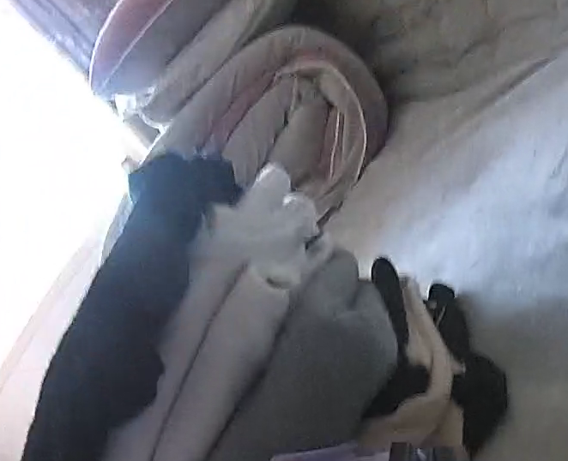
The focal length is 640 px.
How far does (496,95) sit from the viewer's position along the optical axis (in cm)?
50.7

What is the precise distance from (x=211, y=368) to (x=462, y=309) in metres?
0.153

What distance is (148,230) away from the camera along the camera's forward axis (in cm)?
21.9

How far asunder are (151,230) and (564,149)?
23.5 cm

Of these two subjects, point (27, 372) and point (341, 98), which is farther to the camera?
point (27, 372)

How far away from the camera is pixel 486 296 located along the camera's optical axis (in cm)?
31.6

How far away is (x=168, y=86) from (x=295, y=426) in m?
0.763

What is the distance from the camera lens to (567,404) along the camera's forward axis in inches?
8.08

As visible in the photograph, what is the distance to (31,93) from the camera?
2.553 m

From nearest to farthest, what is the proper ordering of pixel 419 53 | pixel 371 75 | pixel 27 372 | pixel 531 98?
pixel 531 98 → pixel 419 53 → pixel 371 75 → pixel 27 372

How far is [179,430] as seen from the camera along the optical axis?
235 millimetres

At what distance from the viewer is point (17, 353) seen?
8.229 ft

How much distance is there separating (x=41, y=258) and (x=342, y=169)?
6.775ft

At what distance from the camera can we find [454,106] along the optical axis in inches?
24.55

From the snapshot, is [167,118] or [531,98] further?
[167,118]

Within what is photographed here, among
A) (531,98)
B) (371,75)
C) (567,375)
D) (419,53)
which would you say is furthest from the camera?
(371,75)

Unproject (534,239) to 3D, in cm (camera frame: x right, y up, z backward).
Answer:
(12.5, -0.3, -30.3)

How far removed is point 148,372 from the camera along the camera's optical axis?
0.225 metres

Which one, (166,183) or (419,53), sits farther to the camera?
(419,53)

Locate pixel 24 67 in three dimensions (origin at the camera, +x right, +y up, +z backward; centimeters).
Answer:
(-109.2, 68.3, -243.1)

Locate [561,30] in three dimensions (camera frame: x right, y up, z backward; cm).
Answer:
(19.6, 15.3, -42.0)

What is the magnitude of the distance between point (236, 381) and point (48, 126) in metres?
2.606

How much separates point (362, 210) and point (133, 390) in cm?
51.9
